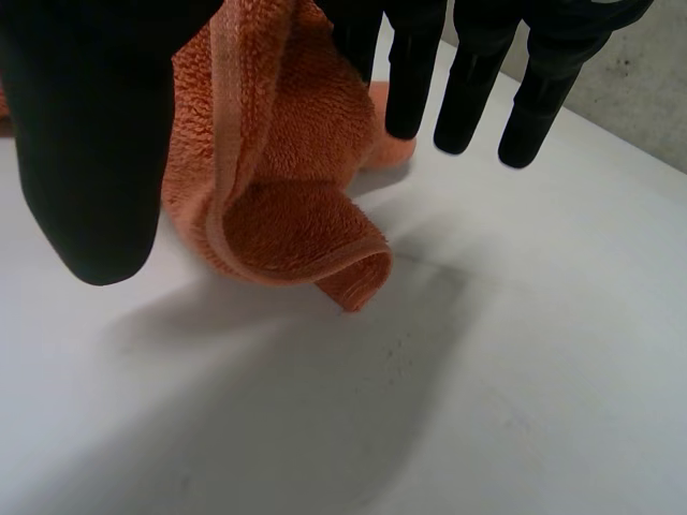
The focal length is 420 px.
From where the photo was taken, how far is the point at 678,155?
1.726 ft

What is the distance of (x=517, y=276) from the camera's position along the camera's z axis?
0.726 ft

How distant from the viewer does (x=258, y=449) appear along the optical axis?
117 millimetres

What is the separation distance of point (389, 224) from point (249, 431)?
129mm

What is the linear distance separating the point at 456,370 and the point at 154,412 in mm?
106

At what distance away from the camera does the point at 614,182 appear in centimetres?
39.4

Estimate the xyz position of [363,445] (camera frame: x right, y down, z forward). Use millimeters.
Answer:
(7, 58, 128)

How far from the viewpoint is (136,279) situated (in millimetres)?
145

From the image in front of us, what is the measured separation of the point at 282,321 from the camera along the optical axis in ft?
0.499

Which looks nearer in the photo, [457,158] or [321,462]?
[321,462]

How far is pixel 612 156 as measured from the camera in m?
0.469

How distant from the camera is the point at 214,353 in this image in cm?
13.4

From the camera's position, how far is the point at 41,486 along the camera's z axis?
0.319ft

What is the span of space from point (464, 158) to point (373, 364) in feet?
0.697

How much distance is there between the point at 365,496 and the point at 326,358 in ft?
0.146

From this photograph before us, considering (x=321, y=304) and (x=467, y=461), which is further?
(x=321, y=304)

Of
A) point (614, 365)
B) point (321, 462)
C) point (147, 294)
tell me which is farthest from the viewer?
point (614, 365)

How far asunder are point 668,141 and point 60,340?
661 millimetres

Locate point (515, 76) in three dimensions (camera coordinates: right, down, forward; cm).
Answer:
(25.4, -25.6, 60.5)

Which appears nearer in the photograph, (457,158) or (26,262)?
(26,262)

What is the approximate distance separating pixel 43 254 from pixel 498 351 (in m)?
0.174

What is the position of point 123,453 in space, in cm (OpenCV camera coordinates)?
(-5.5, 5.1, 10.6)

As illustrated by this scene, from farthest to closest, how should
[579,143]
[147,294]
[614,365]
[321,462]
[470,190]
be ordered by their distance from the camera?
[579,143] → [470,190] → [614,365] → [147,294] → [321,462]
